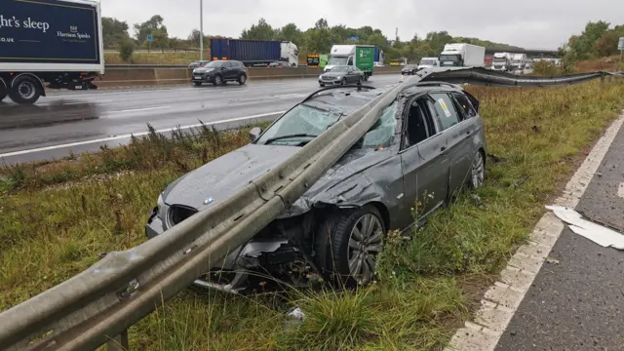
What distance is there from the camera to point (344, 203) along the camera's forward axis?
11.5ft

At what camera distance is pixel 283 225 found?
11.2 ft

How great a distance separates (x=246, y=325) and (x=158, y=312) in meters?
0.57

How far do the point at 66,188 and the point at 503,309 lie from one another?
6088 millimetres

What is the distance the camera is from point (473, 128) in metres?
5.96

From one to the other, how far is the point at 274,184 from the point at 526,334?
182cm

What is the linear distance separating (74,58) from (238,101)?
26.7 ft

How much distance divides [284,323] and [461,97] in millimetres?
4283

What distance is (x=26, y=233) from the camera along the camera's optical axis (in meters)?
4.98

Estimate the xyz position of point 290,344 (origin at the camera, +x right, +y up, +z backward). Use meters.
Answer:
(-0.13, -0.99, -2.76)

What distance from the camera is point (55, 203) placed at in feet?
19.1

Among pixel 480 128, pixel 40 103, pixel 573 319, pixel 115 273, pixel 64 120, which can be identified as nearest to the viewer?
pixel 115 273

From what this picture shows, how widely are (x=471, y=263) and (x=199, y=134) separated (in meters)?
7.45

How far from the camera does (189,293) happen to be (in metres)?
3.51

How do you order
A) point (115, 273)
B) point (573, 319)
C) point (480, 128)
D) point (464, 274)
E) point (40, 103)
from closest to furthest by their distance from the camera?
1. point (115, 273)
2. point (573, 319)
3. point (464, 274)
4. point (480, 128)
5. point (40, 103)

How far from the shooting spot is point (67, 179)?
755 centimetres

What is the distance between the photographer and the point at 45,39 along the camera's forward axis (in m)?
20.3

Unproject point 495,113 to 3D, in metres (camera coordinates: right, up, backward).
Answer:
(4.92, 1.66, -12.64)

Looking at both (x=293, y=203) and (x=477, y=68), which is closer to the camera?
(x=293, y=203)

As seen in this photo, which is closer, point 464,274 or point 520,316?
point 520,316

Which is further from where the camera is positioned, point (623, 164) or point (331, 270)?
point (623, 164)

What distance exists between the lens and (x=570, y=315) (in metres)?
3.15

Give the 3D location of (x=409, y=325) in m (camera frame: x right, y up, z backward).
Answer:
(0.61, -0.94, -2.96)
